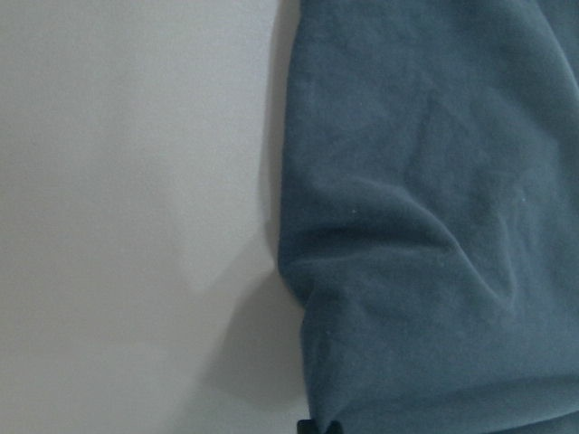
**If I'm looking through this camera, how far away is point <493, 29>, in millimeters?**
220 millimeters.

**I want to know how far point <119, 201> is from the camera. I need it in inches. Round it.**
6 inches.

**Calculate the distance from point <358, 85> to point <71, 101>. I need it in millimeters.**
120 millimeters.

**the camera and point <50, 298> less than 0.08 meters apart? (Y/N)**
N.

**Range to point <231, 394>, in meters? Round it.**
0.20 meters.

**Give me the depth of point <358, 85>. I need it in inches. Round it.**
8 inches.

